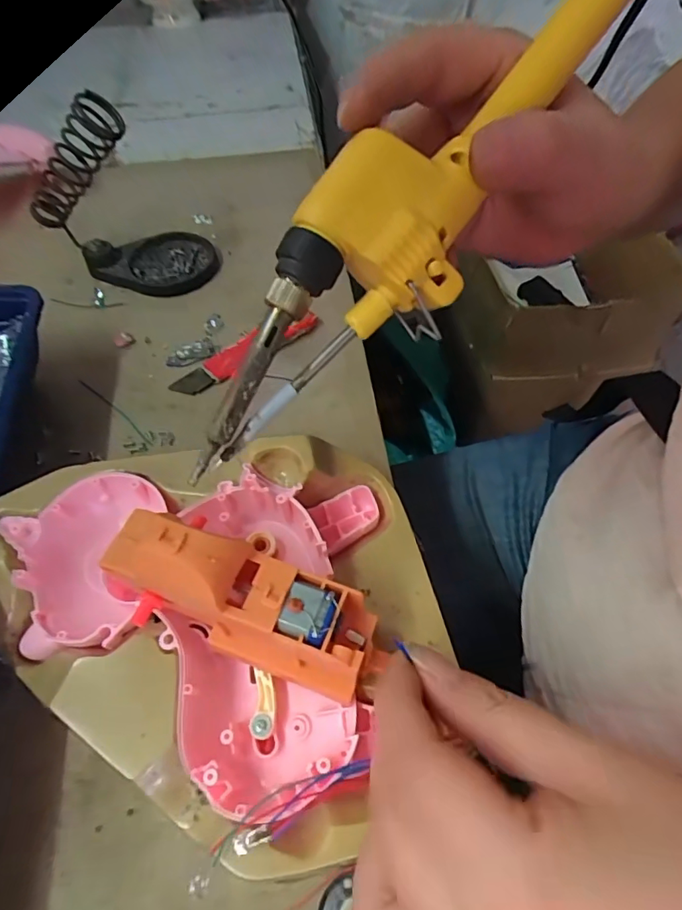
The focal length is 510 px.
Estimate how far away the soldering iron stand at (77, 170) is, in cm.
35.1
